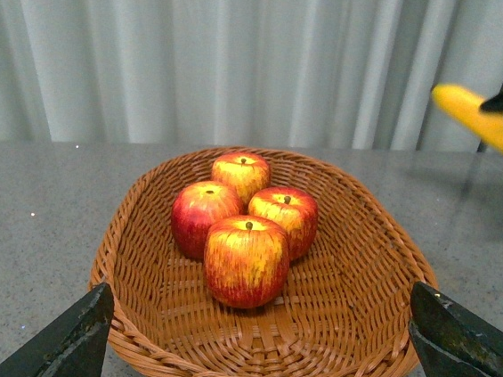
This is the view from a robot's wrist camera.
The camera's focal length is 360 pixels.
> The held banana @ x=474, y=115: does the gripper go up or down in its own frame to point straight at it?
down
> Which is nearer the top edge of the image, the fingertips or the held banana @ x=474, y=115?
the held banana @ x=474, y=115
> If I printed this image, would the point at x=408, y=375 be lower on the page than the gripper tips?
yes
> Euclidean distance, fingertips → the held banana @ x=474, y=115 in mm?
approximately 415 mm
